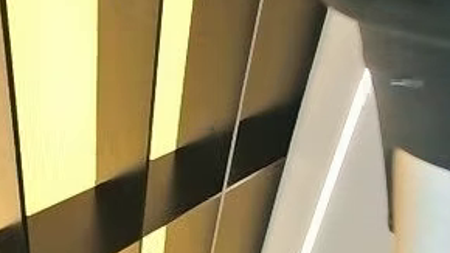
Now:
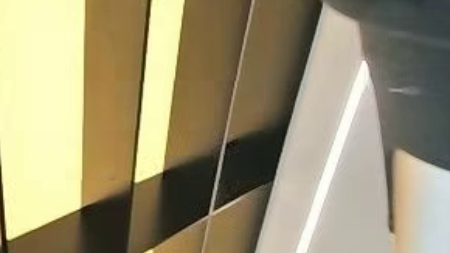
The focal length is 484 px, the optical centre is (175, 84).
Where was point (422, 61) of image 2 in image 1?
on the gripper
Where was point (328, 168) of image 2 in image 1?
[341, 143]
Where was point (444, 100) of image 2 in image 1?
on the gripper
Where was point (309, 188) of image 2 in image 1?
[322, 164]
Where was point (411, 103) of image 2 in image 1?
on the gripper
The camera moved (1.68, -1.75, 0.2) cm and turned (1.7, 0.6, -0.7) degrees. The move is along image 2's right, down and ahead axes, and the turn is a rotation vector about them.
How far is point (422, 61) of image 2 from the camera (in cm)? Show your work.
Same point in image 1: it moves with the camera, so can't triangulate
Depth by eye ≈ 7.0 cm
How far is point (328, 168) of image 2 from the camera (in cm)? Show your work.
Same point in image 1: (341, 143)
Lens distortion: small
Corrected for the turn = (341, 143) rotated by (-1.7, -0.6, 0.7) degrees = (335, 159)
Shift in y = 159 − 168 = -9 px, too small to triangulate
Depth by eye ≈ 101.6 cm
